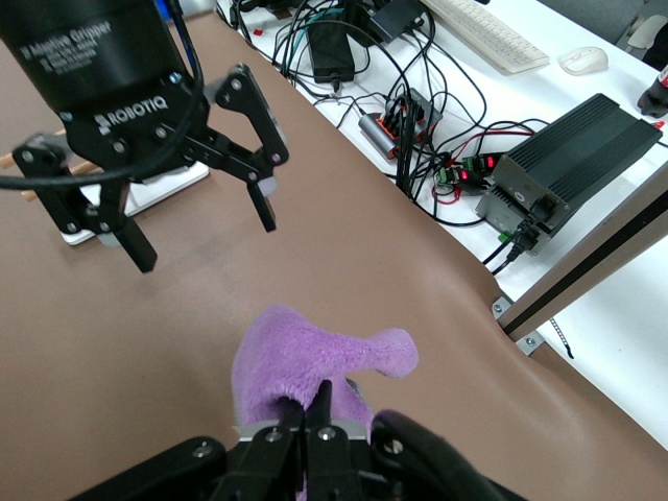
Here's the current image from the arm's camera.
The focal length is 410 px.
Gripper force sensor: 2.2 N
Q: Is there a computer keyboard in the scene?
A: Yes, there is.
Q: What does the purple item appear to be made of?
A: Soft, fuzzy fabric.
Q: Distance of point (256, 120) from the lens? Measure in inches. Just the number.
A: 10.6
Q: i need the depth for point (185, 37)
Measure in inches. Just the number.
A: 10.0
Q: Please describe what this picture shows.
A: A black gripper in the foreground holds a fuzzy purple object above a brown surface, with another robotic gripper at the upper left and a white table bearing tangled cables, electronics, a keyboard and a mouse in the background.
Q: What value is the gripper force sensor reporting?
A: 2.2 N
